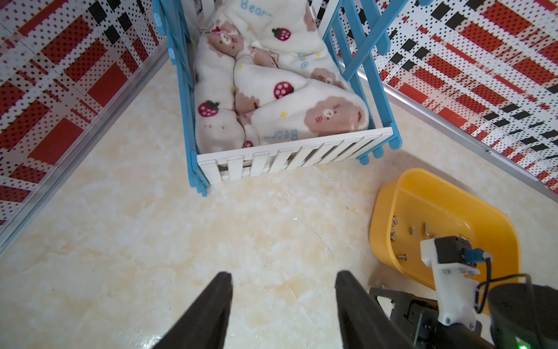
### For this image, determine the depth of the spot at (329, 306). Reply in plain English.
The spot at (329, 306) has a depth from the camera of 30.7 cm.

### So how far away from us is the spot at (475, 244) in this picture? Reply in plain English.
The spot at (475, 244) sits 38.5 cm from the camera.

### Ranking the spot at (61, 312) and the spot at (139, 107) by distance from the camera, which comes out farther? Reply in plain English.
As for the spot at (61, 312) and the spot at (139, 107), the farther away is the spot at (139, 107).

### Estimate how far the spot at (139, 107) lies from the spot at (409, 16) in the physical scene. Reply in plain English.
Measured in 3D, the distance from the spot at (409, 16) to the spot at (139, 107) is 49.9 cm.

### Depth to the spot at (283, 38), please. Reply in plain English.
The spot at (283, 38) appears at a camera distance of 35.2 cm.

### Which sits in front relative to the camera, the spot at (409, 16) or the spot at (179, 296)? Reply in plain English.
Out of the spot at (409, 16) and the spot at (179, 296), closest to the camera is the spot at (179, 296).

